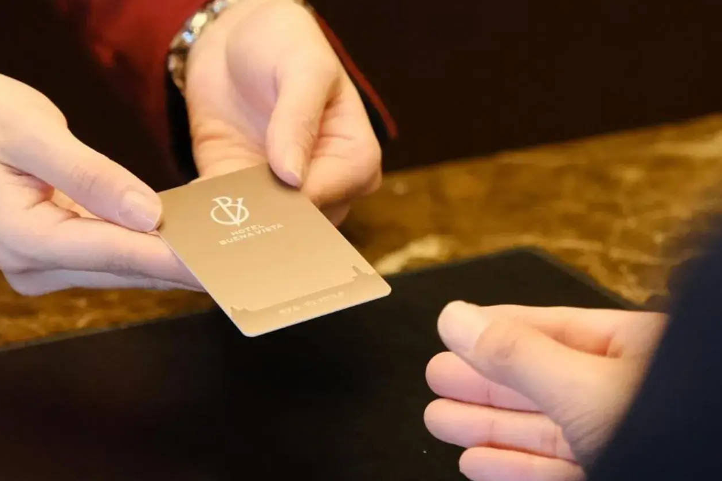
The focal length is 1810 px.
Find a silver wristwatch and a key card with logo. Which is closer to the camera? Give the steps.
Silver wristwatch: at (198, 29), depth ≈ 77.5 cm
Key card with logo: at (265, 252), depth ≈ 63.8 cm
Compare the depths: 63.8 < 77.5
Answer: key card with logo
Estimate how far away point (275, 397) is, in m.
0.64
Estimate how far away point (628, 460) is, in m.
0.36
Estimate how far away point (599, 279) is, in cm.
71.1
